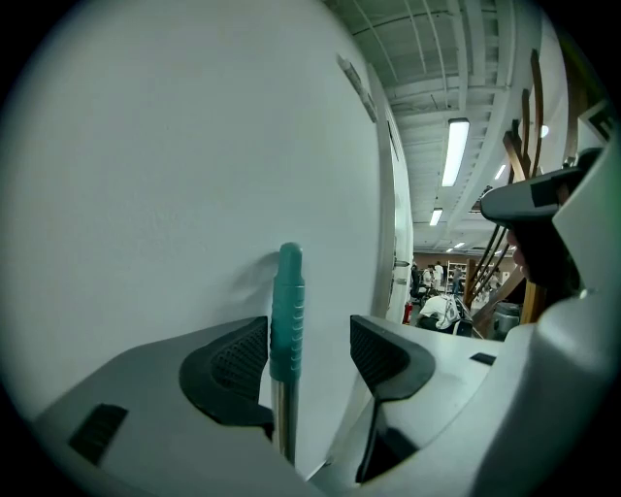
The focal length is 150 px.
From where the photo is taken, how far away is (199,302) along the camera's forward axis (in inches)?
2.65

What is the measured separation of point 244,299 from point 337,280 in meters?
0.131

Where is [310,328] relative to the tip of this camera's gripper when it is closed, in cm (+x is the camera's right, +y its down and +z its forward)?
(-0.9, 3.6, 4.0)

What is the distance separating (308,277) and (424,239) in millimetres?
5860

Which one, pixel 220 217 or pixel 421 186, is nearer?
pixel 220 217

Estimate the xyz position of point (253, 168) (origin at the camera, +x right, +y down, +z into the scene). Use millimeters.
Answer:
(-39, -55, 90)

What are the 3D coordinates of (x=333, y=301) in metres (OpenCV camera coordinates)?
(0.030, 0.072, 0.188)

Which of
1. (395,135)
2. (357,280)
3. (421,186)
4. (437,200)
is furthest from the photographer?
(437,200)

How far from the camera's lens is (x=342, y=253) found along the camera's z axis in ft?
0.655

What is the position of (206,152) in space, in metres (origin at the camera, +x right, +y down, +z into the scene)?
(-0.060, -0.054, 0.064)

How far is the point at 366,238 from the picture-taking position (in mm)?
283

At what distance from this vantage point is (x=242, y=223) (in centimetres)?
8.8

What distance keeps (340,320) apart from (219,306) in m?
0.185

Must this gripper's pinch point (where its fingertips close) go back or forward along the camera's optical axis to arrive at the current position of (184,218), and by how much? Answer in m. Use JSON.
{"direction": "back", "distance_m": 0.049}

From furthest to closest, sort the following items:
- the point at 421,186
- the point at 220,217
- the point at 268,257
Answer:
the point at 421,186, the point at 268,257, the point at 220,217

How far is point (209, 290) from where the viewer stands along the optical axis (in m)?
0.072

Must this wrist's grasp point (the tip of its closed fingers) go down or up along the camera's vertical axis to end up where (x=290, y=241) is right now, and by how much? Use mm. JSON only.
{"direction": "up", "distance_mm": 59}

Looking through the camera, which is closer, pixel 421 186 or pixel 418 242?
pixel 421 186

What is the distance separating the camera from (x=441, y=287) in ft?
11.265

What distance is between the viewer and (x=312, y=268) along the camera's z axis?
0.489ft

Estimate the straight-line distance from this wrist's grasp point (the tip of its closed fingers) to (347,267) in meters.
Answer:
0.121

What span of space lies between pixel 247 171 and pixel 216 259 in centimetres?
6.0

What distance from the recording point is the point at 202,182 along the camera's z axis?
6.6 centimetres

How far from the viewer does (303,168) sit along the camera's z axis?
0.129 meters

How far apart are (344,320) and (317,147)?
25.5 cm

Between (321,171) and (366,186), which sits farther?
(366,186)

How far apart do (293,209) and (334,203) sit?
0.073 meters
